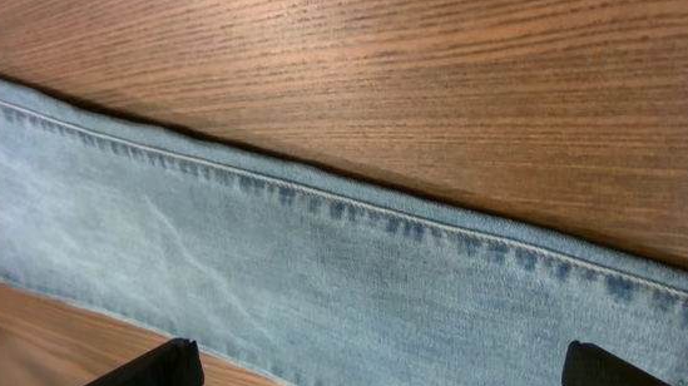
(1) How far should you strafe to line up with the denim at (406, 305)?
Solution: From here, 0.5 in to the right.
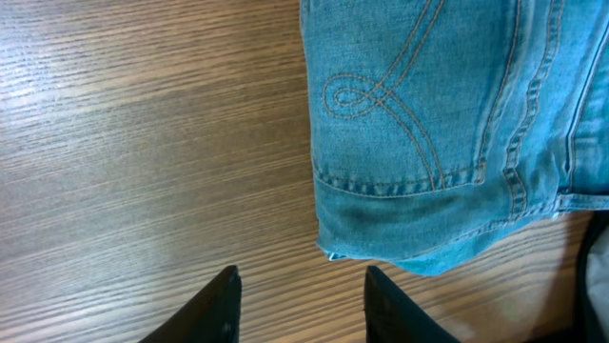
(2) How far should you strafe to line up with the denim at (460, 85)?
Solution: From here, 4.0 in to the right.
